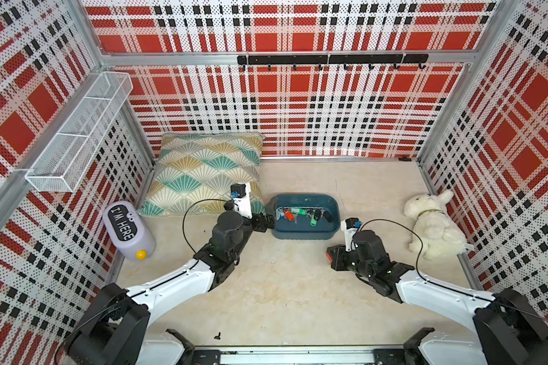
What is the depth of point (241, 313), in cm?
83.9
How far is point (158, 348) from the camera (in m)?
0.558
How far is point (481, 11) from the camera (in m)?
0.828
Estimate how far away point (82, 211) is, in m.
0.850
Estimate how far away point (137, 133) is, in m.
1.128
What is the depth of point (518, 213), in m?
0.792
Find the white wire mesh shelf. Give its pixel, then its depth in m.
(60, 163), 0.703 m
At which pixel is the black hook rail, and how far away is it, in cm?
(396, 59), 93.4 cm
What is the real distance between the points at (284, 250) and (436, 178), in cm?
72.1
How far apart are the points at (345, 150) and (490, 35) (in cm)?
61.0
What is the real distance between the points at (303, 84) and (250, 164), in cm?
34.2
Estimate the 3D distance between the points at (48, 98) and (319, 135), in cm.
90.9
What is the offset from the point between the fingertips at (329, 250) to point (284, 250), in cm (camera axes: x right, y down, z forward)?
-13.8, 1.7, 7.6
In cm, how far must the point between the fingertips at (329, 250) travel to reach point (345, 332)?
23.0
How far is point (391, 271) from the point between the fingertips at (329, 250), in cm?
25.6
